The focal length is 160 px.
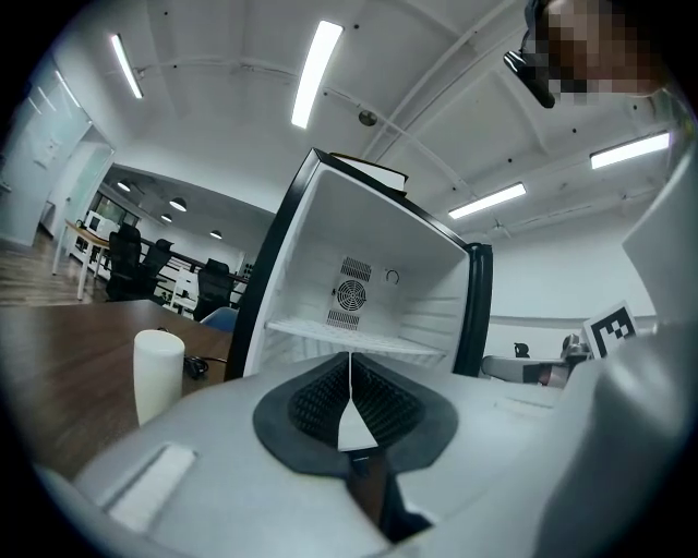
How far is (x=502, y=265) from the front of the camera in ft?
8.034

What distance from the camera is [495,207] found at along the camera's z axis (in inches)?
80.54

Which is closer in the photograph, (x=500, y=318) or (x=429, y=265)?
(x=429, y=265)

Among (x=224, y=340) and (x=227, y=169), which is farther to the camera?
(x=227, y=169)

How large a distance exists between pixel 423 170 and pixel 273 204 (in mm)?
2411

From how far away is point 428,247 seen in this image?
1.149ft

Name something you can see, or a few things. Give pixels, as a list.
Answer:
- white cylinder (159, 371)

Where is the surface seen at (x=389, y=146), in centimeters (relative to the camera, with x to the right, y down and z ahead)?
(53.5, -179.9, 189.8)

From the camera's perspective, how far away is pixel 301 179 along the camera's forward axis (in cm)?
19.4

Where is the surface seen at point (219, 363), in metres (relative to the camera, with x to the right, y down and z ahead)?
(-0.367, 0.245, 0.355)

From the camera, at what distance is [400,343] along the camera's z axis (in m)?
0.338

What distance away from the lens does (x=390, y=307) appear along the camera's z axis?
0.476 m

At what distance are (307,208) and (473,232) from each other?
374.7 cm

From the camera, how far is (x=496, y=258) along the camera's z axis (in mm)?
2579

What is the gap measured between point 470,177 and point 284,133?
280.3cm

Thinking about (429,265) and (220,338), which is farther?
(220,338)

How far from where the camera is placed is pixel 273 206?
7.762 feet

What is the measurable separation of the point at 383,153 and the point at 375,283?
7.973 ft
